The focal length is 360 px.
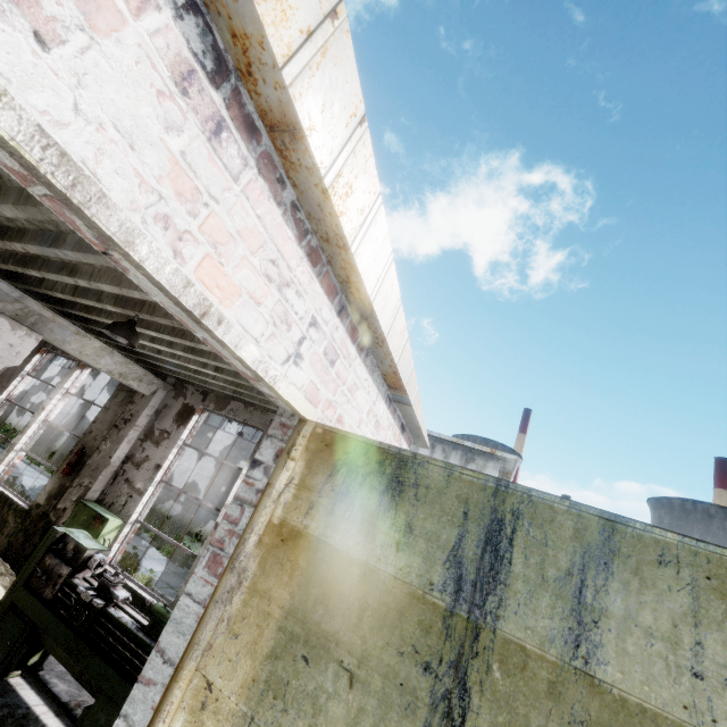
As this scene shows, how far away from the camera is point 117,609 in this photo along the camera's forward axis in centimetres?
473

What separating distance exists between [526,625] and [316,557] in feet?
4.07

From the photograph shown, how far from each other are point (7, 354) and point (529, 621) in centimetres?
730

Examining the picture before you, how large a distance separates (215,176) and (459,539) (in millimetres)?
2331

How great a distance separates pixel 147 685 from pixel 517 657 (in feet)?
7.52

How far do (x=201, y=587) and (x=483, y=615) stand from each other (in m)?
1.89

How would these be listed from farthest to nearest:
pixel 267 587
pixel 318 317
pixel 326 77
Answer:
pixel 318 317 → pixel 267 587 → pixel 326 77

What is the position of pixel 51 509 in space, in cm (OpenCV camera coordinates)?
(-626, 293, 730)

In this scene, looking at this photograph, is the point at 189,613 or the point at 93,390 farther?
the point at 93,390

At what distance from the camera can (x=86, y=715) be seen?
4.06 m

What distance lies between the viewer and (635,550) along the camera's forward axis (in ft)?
5.98

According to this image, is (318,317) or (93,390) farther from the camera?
(93,390)

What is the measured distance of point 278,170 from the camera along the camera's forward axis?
2.11 meters

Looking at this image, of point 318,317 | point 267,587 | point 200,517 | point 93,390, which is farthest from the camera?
point 93,390

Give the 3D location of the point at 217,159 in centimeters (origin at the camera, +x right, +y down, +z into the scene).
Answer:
(-70, -97, 174)

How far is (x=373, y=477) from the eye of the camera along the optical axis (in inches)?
98.0

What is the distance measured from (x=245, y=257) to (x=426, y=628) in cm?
225

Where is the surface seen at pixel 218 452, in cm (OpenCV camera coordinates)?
(-748, 461, 1878)

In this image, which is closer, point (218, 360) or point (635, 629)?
point (635, 629)

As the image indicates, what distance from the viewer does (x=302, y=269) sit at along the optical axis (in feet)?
8.21

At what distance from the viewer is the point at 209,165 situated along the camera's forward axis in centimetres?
170

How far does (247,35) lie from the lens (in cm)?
157

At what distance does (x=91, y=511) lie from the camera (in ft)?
21.7
